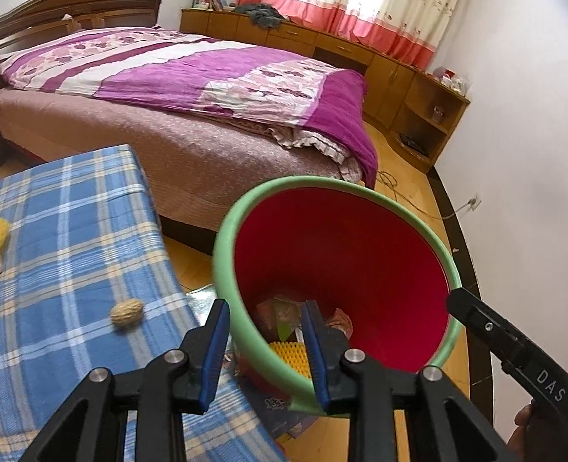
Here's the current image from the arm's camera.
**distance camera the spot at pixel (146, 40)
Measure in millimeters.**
1337

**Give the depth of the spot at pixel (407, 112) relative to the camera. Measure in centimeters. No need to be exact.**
214

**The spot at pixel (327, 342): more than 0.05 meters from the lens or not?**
Yes

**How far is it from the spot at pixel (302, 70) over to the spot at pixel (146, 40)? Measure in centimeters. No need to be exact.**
125

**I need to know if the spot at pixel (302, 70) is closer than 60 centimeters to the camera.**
No

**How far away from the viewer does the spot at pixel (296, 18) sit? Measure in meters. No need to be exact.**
2.33

